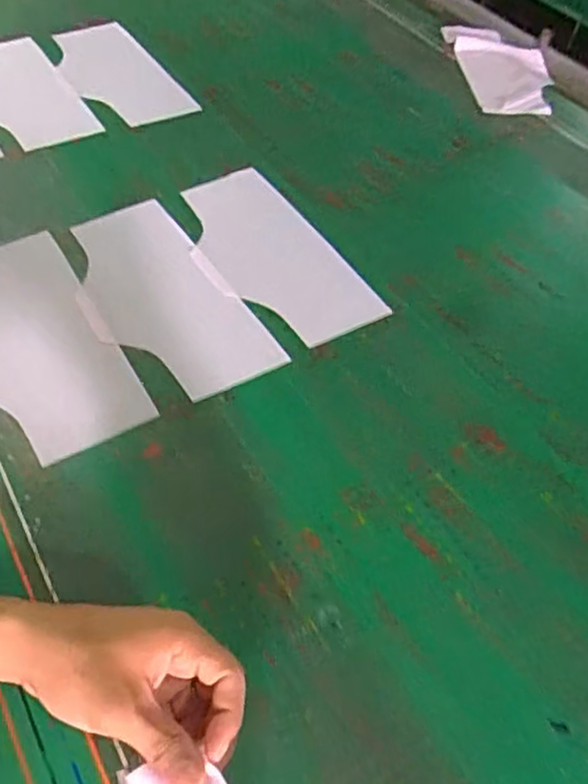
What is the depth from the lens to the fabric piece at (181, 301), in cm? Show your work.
Edge pixels: (89, 220), (231, 387)
Physical span parallel to the image plane ≈ 26.1 cm
Apparent span = √((231 - 89)² + (387 - 220)²) = 219 px
Focal length ≈ 620 px
Depth = focal length · physical span / apparent span = 620 · 26.1 / 219 = 73.9 cm
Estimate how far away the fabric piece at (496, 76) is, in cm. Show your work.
Edge pixels: (441, 27), (551, 114)
Physical span parallel to the image plane ≈ 24.7 cm
Apparent span = √((551 - 441)² + (114 - 27)²) = 140 px
Depth = focal length · physical span / apparent span = 620 · 24.7 / 140 = 109.4 cm
